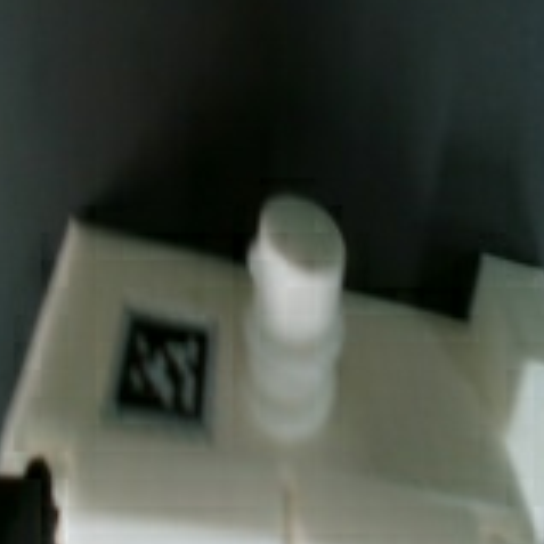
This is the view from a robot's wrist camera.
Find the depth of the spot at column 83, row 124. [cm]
Depth: 14.7 cm.
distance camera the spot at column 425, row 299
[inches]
Estimated at 6.6 in.
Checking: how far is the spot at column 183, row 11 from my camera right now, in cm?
Estimated at 13.9 cm.
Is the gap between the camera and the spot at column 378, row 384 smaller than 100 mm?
Nope
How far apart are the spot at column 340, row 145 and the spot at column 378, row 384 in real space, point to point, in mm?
It's about 39 mm.
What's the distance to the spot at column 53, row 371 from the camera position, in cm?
12.7 cm, roughly.
